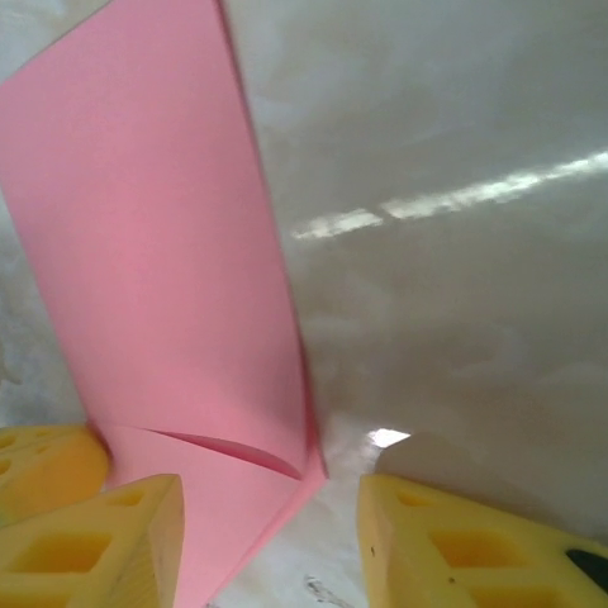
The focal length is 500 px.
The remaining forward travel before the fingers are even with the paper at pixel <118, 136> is 1.9 inches.
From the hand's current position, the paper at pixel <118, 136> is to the left.
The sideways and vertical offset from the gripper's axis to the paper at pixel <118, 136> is 1.3 inches to the left and 2.3 inches up.
